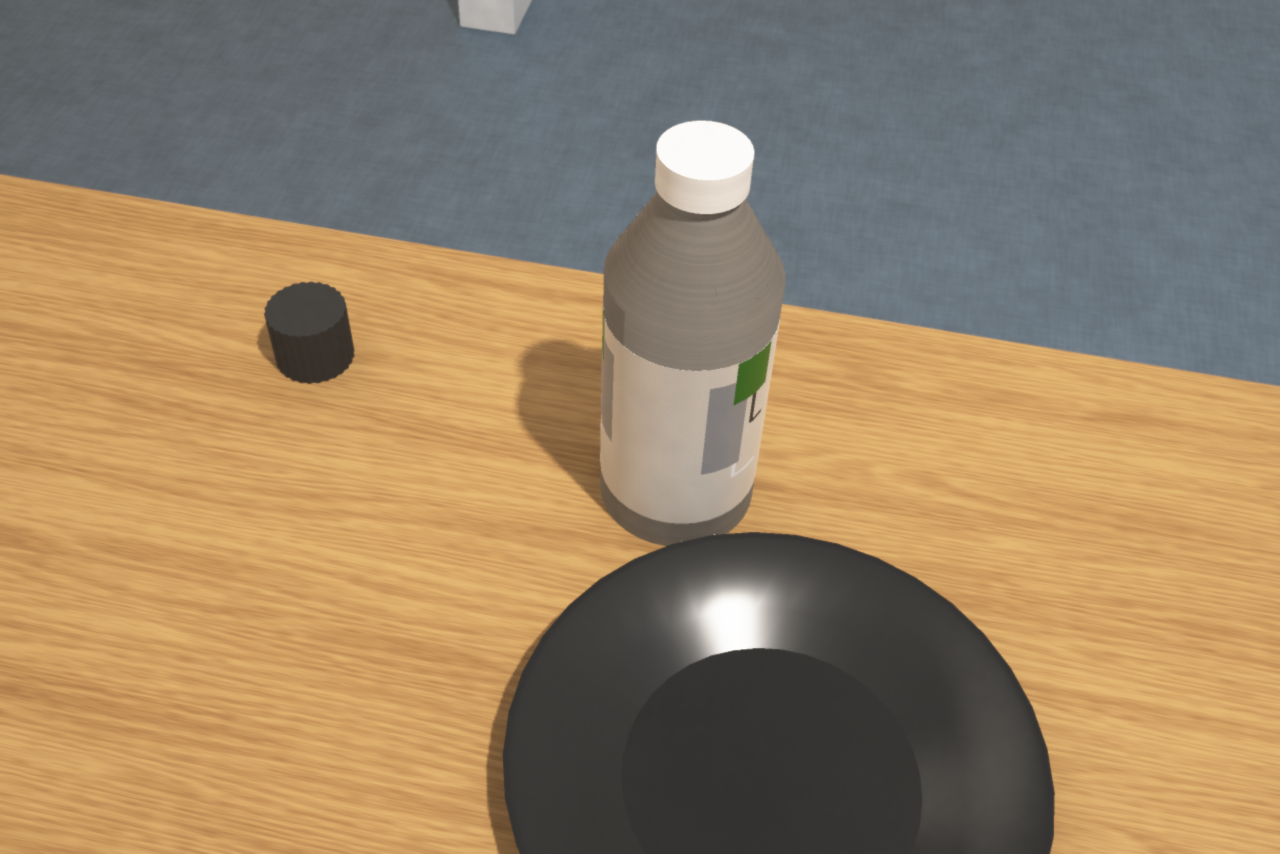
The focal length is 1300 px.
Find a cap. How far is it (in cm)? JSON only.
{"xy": [309, 332], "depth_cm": 53.4}
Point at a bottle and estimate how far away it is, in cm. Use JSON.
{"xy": [688, 343], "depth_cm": 42.0}
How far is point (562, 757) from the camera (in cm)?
42.8
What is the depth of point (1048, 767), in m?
0.42
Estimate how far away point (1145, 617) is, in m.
0.49
